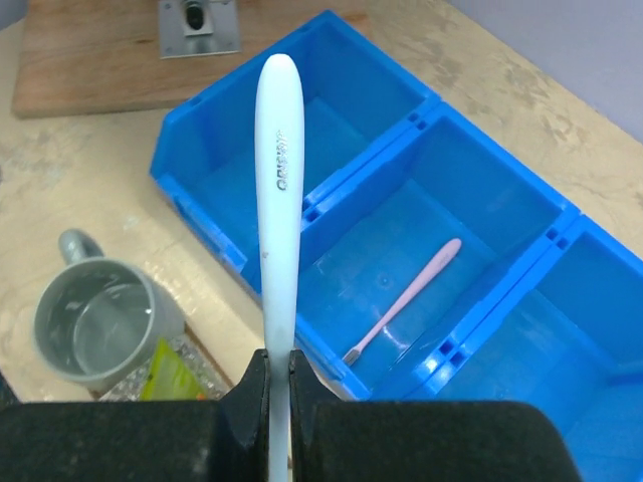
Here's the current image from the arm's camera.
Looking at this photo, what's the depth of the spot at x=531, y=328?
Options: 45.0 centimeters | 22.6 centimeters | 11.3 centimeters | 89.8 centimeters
45.0 centimeters
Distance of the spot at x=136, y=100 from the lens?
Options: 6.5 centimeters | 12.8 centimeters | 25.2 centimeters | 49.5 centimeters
49.5 centimeters
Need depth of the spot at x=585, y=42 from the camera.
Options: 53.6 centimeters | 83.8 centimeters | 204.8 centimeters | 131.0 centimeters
53.6 centimeters
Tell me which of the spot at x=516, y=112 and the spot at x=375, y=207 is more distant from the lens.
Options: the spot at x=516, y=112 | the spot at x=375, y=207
the spot at x=516, y=112
